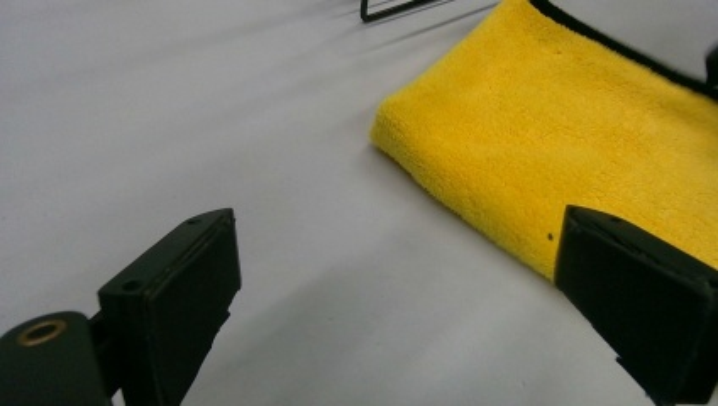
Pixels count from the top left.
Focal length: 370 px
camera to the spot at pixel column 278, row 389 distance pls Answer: It's about 12.0 cm away.
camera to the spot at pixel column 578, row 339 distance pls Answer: It's about 14.1 cm away.
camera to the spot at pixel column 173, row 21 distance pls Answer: It's about 21.9 cm away.
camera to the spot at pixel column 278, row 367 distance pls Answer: It's about 12.3 cm away.
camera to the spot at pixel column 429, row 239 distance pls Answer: It's about 15.8 cm away.
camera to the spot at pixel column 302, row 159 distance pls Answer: It's about 17.3 cm away.
